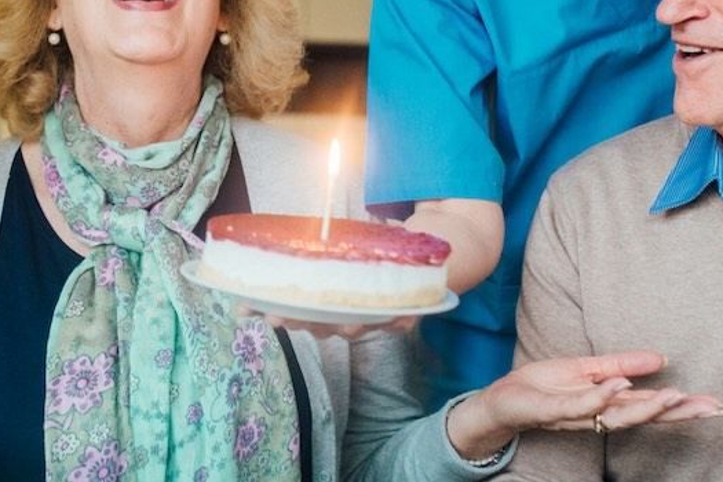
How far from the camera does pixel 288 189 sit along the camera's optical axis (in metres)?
1.94

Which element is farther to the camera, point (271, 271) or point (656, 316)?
point (656, 316)

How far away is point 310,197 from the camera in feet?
6.38

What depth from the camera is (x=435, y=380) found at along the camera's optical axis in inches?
82.0

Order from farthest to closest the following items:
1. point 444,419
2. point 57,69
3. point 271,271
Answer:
1. point 57,69
2. point 444,419
3. point 271,271

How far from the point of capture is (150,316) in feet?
5.92

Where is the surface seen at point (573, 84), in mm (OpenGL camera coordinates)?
(283, 210, -2022)

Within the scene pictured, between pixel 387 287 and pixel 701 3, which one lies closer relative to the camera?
pixel 387 287

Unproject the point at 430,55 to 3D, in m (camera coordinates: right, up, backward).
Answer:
(0.09, 0.24, -1.96)

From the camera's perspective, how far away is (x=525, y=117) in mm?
2004

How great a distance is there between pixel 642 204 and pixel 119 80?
0.67m

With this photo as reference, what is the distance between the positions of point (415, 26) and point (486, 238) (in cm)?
31

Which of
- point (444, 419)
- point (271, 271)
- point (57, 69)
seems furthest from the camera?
point (57, 69)

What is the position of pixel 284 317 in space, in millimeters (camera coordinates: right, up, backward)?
(-68, -66, -1305)

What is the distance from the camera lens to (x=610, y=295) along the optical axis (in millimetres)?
1688

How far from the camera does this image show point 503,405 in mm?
1488

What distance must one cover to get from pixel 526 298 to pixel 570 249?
3.0 inches

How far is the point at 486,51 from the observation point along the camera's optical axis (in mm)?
1996

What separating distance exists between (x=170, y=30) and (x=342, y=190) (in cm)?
31

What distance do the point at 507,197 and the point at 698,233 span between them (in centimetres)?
41

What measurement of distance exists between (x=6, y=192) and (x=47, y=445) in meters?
0.35

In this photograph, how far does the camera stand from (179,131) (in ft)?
6.46

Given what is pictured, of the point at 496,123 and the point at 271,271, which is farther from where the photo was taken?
the point at 496,123
